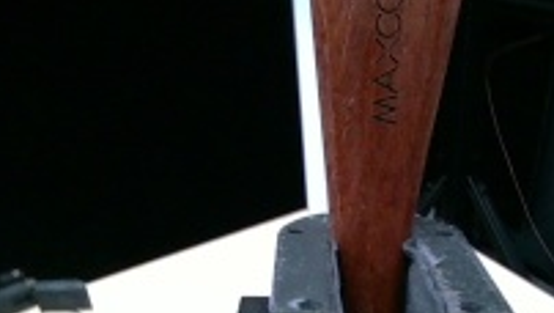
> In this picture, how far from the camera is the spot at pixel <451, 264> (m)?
0.08 m.
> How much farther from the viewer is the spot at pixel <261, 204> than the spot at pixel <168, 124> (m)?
0.18 m.
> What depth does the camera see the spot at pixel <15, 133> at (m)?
1.05 m.
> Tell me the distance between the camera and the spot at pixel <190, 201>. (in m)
1.27 m.
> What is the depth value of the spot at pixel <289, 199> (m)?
1.41 m.
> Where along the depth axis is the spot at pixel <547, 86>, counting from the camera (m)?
1.33 m.
